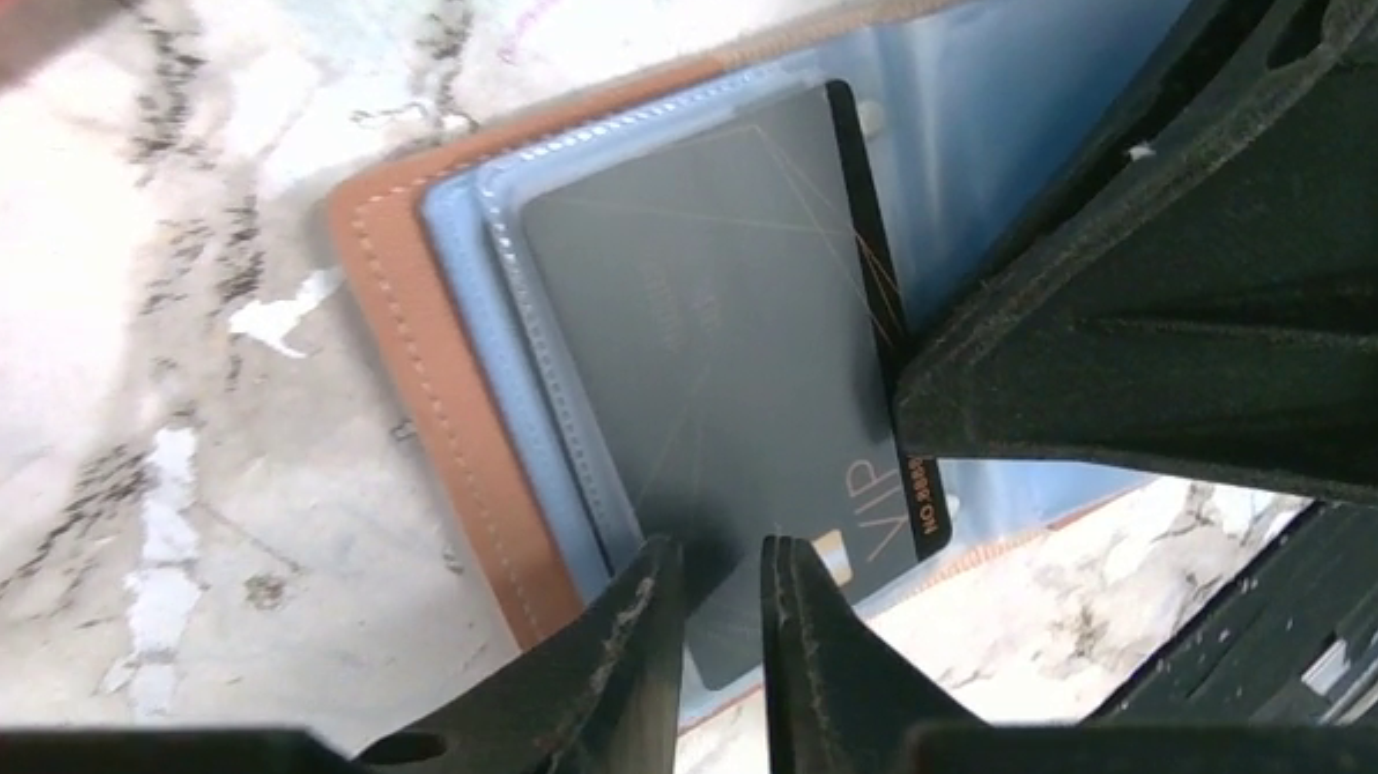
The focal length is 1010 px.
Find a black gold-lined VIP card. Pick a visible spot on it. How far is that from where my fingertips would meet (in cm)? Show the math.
Where the fingertips would meet: pixel (728, 559), depth ≈ 14.9 cm
Black gold-lined VIP card: pixel (708, 252), depth ≈ 14.3 cm
Forward = object depth - fingertip depth = 14.3 - 14.9 = -0.6 cm
Right of the fingertips ≈ -0.3 cm
Down from the fingertips ≈ -4.4 cm
Total distance = √(forward² + right² + down²) = √((-0.6)² + (-0.3)² + (-4.4)²) = 4.5 cm
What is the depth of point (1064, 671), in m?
0.224
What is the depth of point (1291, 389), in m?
0.140
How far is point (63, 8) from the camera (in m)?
0.111
